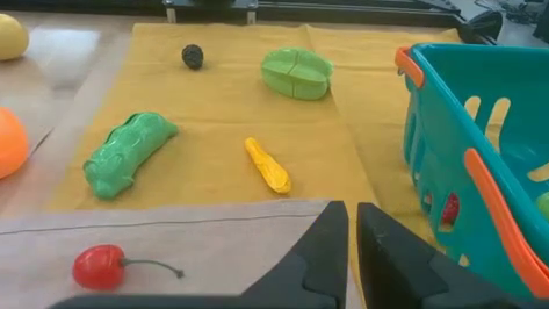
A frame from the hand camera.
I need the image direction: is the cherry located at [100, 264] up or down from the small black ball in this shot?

Down.

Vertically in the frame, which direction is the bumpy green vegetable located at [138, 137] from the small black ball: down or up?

Down.

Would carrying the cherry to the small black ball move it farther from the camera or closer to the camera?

Farther.

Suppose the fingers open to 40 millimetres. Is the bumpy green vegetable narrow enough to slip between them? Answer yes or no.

Yes.

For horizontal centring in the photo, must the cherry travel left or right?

Right.

